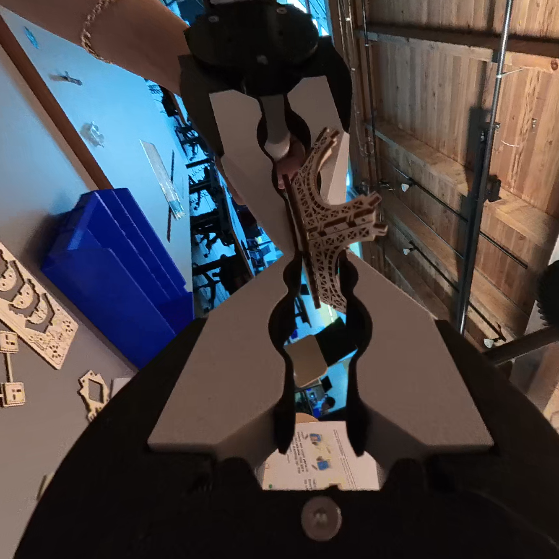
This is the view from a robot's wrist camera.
Query: Where along the depth axis is the model at (336, 224), counting from the camera, in mm? Number only.
Result: 126
Query: The printed instruction page at (319, 455) vs the spot at pixel (215, 87): how much deeper into the scene is the first, in mm? Number only.
Result: 390
Query: Looking at this photo, what's the depth of the spot at pixel (146, 90), in mm? Number only.
Result: 1687
Query: Does the spot at pixel (280, 478) lie beyond 400 mm of the camera? Write 1 for yes and 0 for no.
Result: 1
Query: I'm wondering how far the model at (336, 224) is from the printed instruction page at (319, 455). Use mm. Number only.
Result: 560
Query: So how far is the spot at pixel (500, 255) from the bin at (114, 263), in mm? Number only.
Result: 4067
